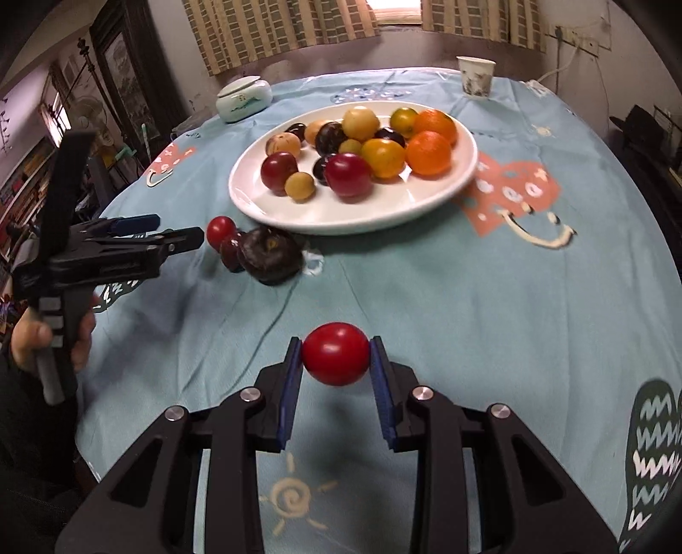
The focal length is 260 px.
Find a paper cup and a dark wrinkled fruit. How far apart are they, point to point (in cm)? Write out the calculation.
Paper cup: at (477, 87), depth: about 32.7 cm
Dark wrinkled fruit: at (271, 255), depth: about 18.4 cm
Difference in the image plane: about 44.3 cm
Depth difference = 32.7 - 18.4 = 14.3 cm
Distance = sqrt(difference in the image plane^2 + depth difference^2) = sqrt(44.3^2 + 14.3^2) = 46.6 cm
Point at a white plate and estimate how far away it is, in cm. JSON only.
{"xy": [313, 214], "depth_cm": 22.2}
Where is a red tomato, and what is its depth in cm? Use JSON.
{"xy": [335, 353], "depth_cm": 10.6}
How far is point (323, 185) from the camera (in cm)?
24.5
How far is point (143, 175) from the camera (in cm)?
41.0
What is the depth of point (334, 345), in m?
0.108
